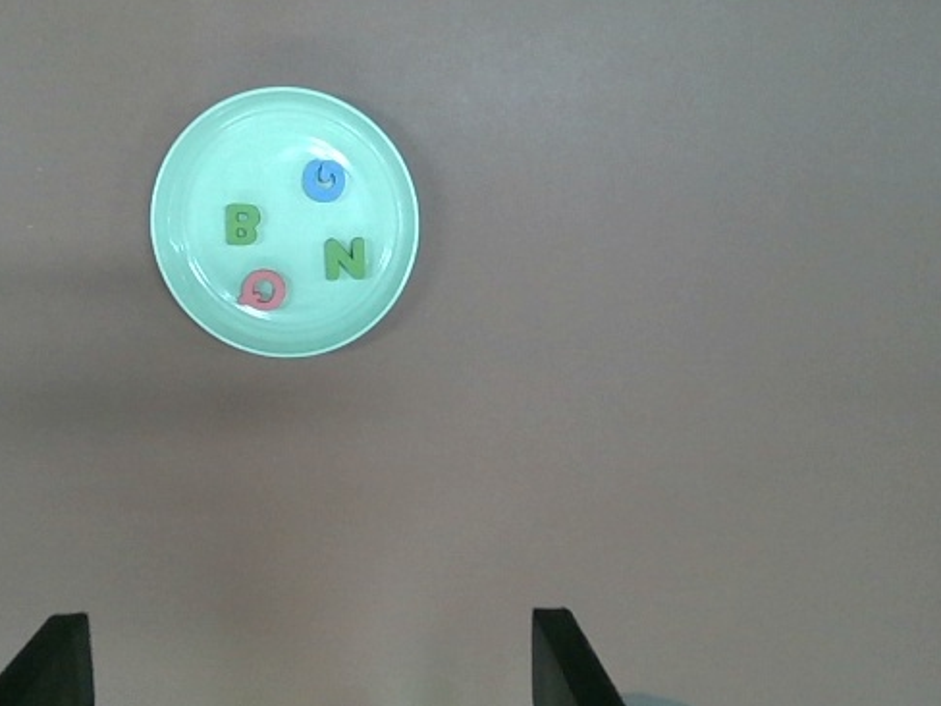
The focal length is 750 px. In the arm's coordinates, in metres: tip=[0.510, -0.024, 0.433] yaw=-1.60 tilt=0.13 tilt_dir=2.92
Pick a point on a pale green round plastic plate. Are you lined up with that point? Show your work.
Pale green round plastic plate: pixel (282, 195)
Going straight down, the gripper lands at: (354, 296)
Offset right in the picture: about -0.053 m
Offset up in the picture: about 0.077 m
Picture right, in the arm's axes = (cos(yaw), sin(yaw)) = (cos(-1.60), sin(-1.60)) = (-0.029, -1.000)
Picture up, in the arm's axes = (-sin(yaw), cos(yaw)) = (1.000, -0.029)
Move = offset right * picture right + offset up * picture up = -0.053 * (-0.029, -1.000) + 0.077 * (1.000, -0.029) = (0.079, 0.051) m
Goal = tip + move = (0.510, -0.024) + (0.079, 0.051) = (0.589, 0.027) m
Length of the move = sqrt(0.079^2 + 0.051^2) = 0.094 m
Lined up (within 0.02 m)? 0.094 >= 0.02, so no
